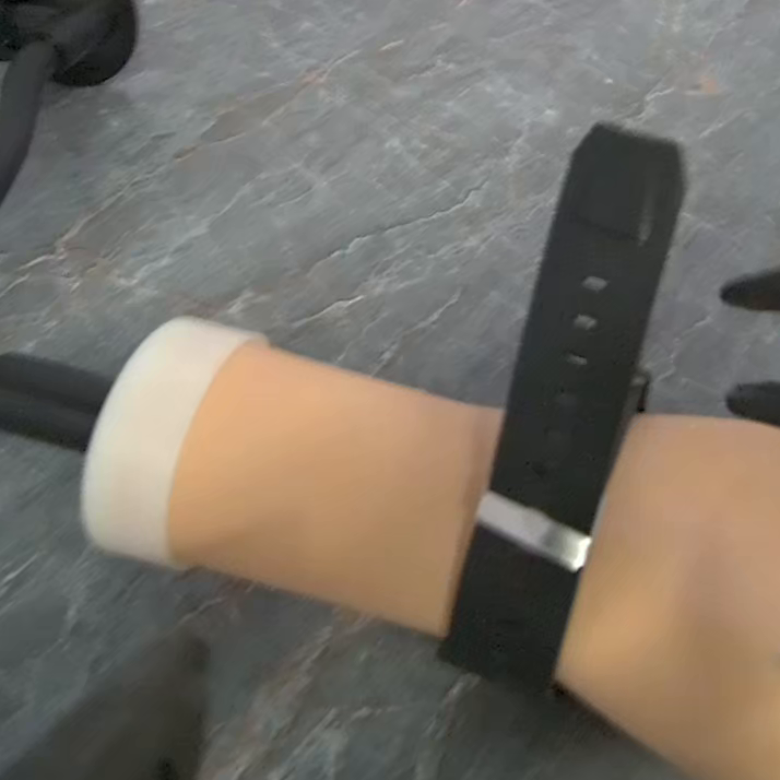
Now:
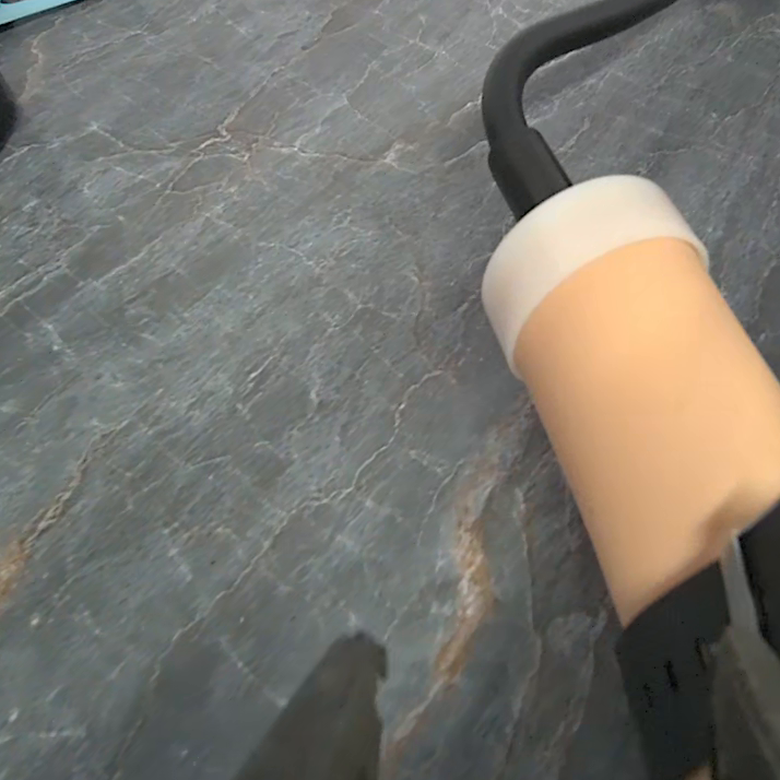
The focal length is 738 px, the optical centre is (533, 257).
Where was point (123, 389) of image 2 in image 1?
out of view
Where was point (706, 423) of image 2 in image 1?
moved
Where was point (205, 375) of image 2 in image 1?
out of view
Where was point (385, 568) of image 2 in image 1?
out of view
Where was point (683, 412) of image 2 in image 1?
moved
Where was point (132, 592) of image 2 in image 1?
out of view
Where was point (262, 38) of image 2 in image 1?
[135, 137]
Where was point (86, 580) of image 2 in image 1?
out of view
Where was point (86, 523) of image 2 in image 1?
out of view
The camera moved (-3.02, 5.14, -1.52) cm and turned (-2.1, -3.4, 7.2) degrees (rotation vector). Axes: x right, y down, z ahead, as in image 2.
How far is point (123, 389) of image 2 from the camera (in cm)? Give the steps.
Same point in image 1: out of view, so can't triangulate
Depth ≈ 20.8 cm
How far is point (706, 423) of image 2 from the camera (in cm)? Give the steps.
Same point in image 1: it moved, so can't triangulate
Depth ≈ 12.2 cm
